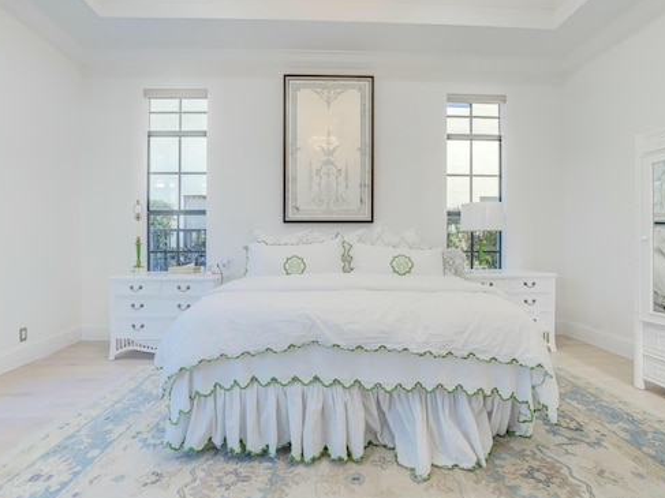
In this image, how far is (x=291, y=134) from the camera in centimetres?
415

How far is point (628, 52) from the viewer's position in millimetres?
3453

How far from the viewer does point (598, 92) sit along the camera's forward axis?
12.5 ft

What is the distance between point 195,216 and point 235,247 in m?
0.56

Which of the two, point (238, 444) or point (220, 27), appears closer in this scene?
point (238, 444)

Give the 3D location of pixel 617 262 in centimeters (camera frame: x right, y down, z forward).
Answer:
(257, 12, 354)

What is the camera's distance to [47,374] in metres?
3.13

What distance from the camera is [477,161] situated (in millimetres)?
4387

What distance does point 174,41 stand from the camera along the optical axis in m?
3.93

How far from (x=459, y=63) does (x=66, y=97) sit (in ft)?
12.5

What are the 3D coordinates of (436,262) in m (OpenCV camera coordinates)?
(0.84, 0.11, 3.27)

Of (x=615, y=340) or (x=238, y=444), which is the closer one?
(x=238, y=444)

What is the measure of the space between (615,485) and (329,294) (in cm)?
144

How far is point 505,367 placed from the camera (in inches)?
68.5

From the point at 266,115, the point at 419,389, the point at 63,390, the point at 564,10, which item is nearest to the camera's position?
the point at 419,389

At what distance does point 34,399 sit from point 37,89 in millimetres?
2606

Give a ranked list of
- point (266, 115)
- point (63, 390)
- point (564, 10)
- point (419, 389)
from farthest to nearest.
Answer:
point (266, 115) > point (564, 10) > point (63, 390) > point (419, 389)

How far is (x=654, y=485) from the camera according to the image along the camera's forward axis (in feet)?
5.02

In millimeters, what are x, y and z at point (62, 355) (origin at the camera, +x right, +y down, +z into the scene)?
(-2338, 930, 3664)

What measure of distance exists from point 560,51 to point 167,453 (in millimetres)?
4607

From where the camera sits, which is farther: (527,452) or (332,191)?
(332,191)

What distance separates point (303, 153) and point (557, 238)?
111 inches

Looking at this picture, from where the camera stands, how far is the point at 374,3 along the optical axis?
3.51 metres
